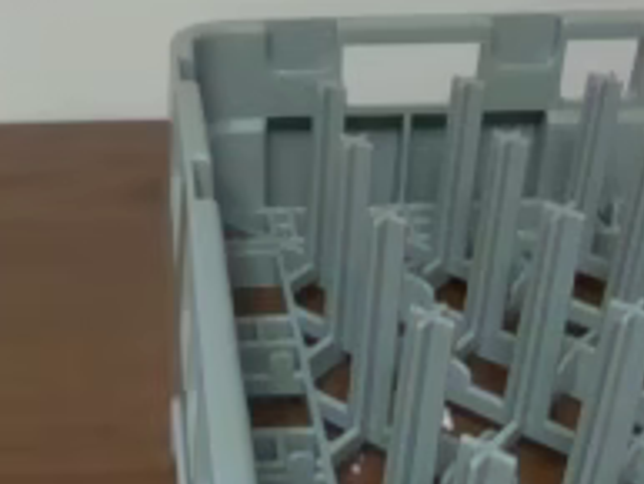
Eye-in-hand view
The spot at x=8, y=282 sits 45.6 cm from the camera.
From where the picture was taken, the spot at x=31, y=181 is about 54.1 cm away.
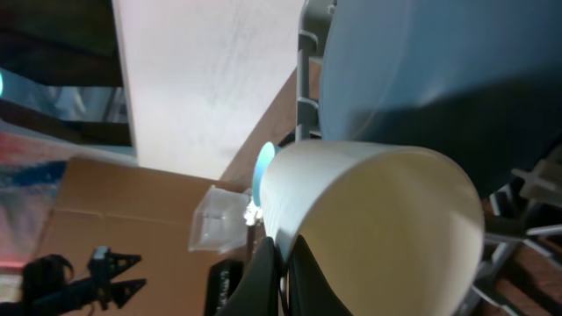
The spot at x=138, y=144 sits 104.6 cm from the camera.
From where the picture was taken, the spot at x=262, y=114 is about 80.2 cm away.
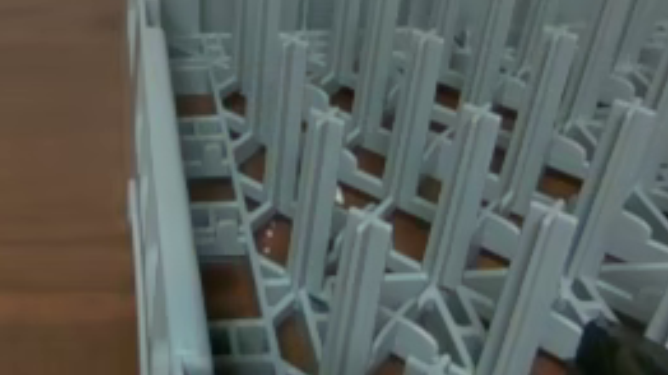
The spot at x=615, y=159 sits 31.4 cm from the camera.
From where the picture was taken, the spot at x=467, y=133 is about 29.3 cm away.
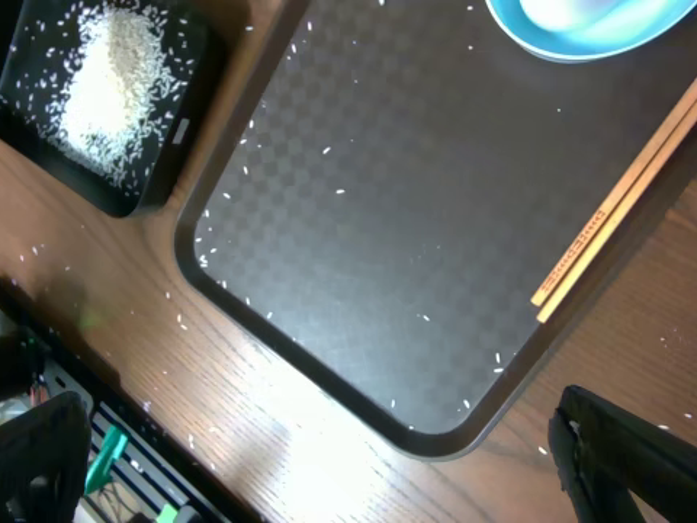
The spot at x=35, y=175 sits 46.8 cm from the camera.
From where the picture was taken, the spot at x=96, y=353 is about 46.0 cm away.
